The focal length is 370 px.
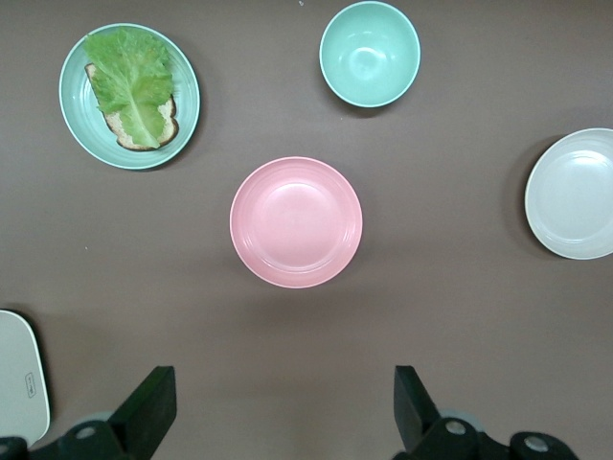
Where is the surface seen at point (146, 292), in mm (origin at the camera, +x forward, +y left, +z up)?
(594, 263, -94)

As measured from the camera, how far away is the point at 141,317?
60.0cm

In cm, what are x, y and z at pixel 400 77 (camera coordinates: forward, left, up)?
(51.9, -12.8, 22.0)

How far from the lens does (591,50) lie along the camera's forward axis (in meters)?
0.543

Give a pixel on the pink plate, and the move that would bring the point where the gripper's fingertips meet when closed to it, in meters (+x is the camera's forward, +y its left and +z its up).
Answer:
(295,223), offset (0.412, 0.011, 0.078)

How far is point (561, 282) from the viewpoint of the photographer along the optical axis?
595mm

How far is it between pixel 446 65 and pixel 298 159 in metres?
0.260

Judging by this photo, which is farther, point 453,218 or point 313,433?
point 313,433

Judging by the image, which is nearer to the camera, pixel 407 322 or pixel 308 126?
pixel 308 126

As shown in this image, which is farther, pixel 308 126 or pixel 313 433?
pixel 313 433

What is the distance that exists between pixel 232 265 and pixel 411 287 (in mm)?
288

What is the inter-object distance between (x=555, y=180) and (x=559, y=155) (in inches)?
1.47

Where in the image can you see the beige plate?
[574,195]

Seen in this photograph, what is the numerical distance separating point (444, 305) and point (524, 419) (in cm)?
25.2

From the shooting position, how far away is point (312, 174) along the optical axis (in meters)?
0.558

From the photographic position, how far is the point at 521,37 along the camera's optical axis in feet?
1.770

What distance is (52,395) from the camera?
0.621 m

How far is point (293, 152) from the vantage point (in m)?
0.564

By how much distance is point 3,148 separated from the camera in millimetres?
559
